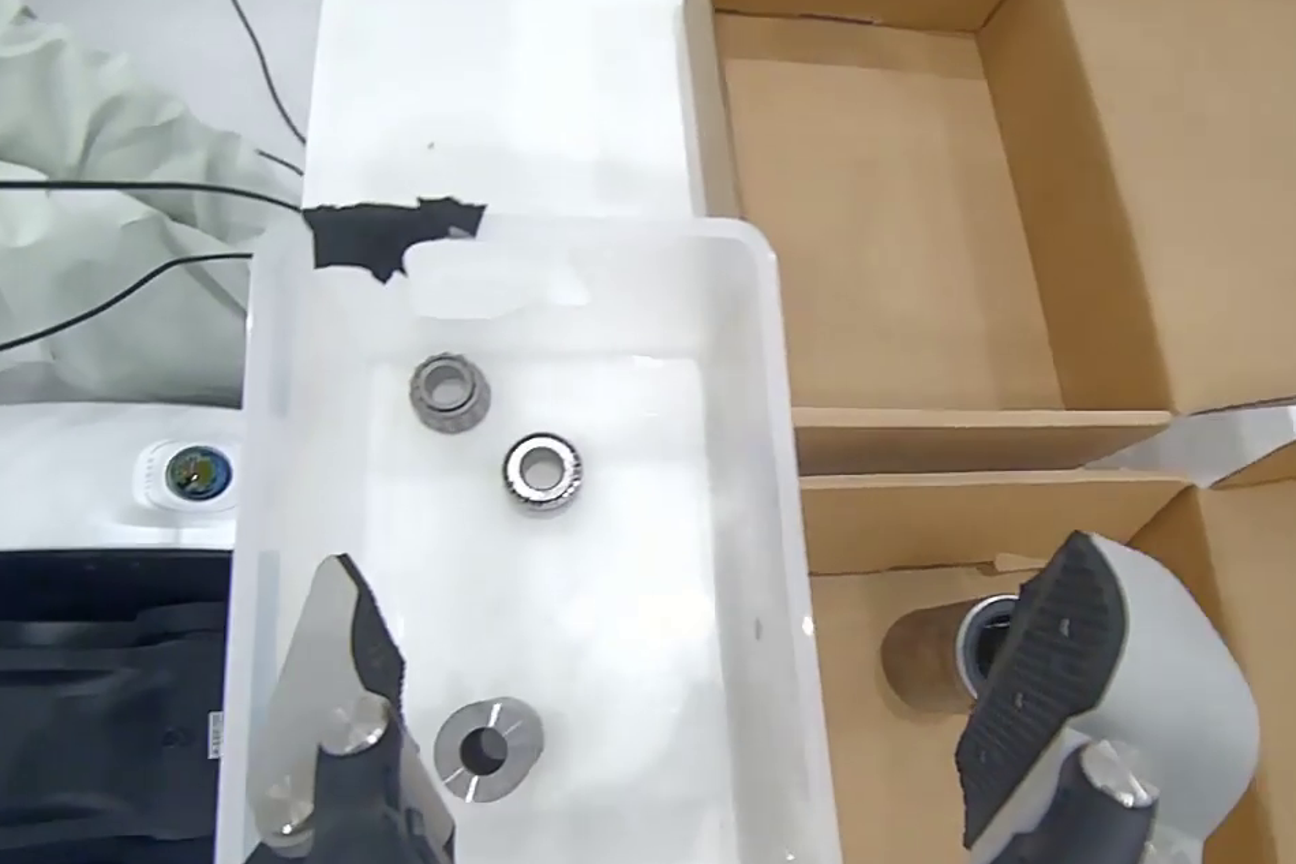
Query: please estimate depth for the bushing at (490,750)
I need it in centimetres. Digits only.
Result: 25.8
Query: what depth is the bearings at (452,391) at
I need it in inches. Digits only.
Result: 12.8
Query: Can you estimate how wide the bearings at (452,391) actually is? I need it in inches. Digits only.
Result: 1.4
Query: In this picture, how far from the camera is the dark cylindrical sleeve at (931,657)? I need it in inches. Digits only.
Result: 11.1
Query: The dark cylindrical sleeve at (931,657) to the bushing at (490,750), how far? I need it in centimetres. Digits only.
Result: 18.8
